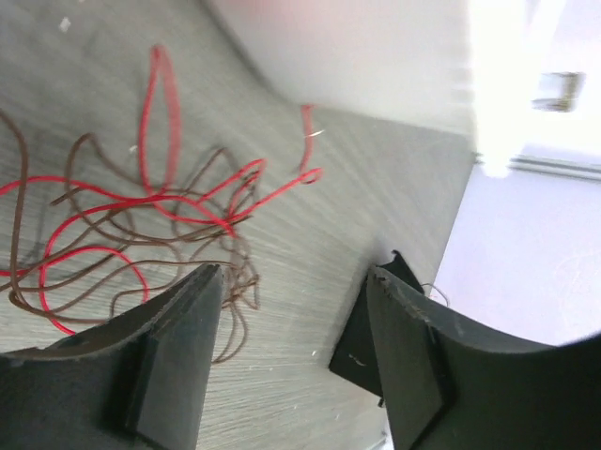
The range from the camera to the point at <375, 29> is 127 mm.
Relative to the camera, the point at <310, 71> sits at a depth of 183 mm.
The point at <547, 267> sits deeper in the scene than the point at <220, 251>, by 562 mm.
